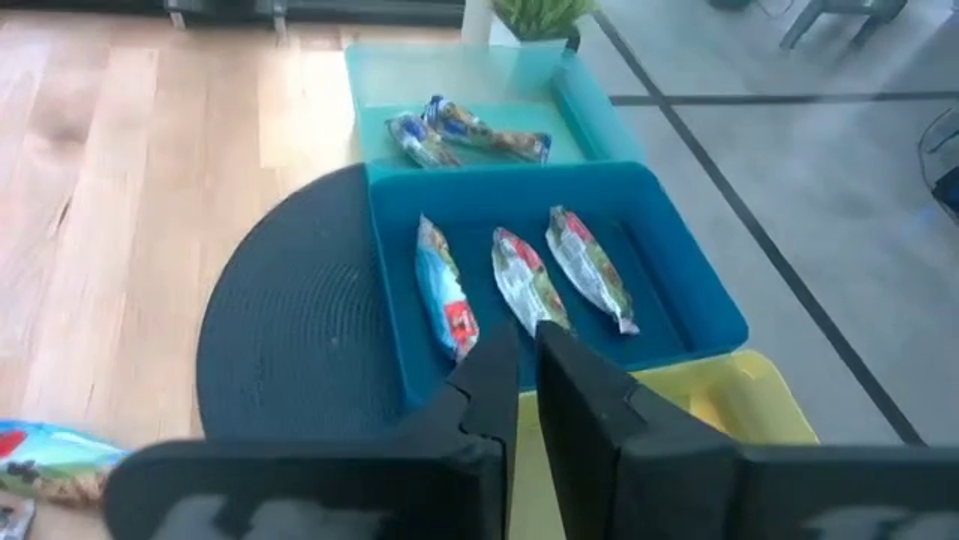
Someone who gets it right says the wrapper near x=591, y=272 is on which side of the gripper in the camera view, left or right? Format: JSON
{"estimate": "right"}
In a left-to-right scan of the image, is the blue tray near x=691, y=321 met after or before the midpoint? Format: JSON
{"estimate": "after"}
